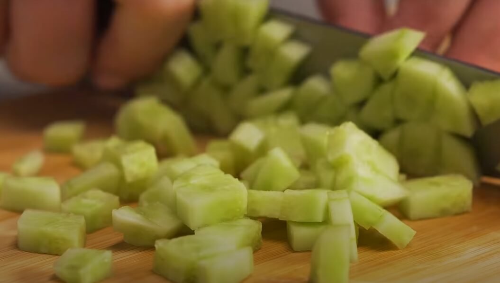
the depth at the cucumber with pale green flesh located at (437, 197), in centimeters? Digits only.
Answer:
20.3
the depth at the point at (242, 32), in centimeters? Digits only.
Answer:
25.1
the depth at the point at (375, 62), in centimeters? Digits only.
Answer:
22.2
the depth at the point at (29, 241), in centimeters? Digits only.
Answer:
19.0
the depth at the point at (377, 100), in centimeters? Digits only.
Answer:
22.6
How much is the distance from the cucumber with pale green flesh located at (437, 197) to the point at (375, 62), in centimeters? Digits only.
Answer:
3.6
